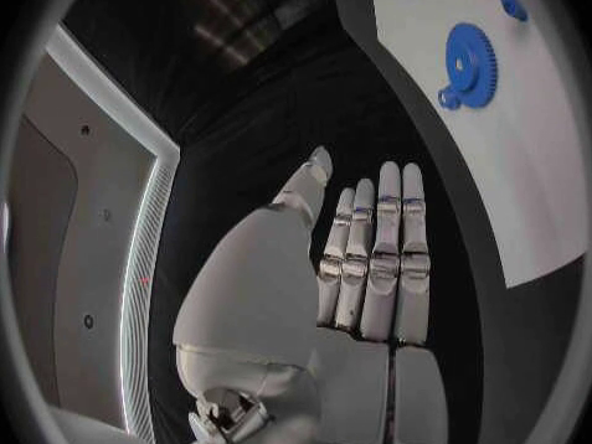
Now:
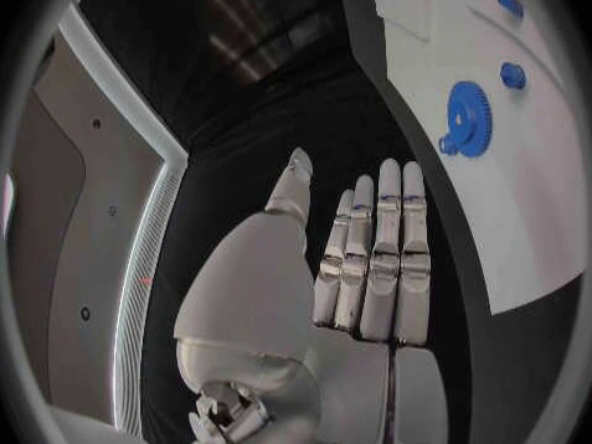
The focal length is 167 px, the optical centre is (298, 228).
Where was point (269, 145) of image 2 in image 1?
[261, 129]
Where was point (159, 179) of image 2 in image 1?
[152, 176]
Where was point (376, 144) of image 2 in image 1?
[371, 118]
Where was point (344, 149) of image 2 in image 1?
[337, 126]
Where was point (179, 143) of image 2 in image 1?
[169, 138]
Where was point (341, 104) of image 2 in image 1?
[333, 81]
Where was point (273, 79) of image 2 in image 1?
[261, 62]
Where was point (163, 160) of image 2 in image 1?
[154, 157]
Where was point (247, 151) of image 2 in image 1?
[238, 138]
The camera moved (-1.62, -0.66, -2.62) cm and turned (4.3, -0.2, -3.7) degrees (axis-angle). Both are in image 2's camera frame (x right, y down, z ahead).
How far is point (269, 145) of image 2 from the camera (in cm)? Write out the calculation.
In image 1: (261, 129)
Lens distortion: too large to triangulate
Depth by eye: about 102.6 cm
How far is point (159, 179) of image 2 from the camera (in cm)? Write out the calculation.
In image 1: (152, 176)
Lens distortion: too large to triangulate
Depth by eye: about 131.9 cm
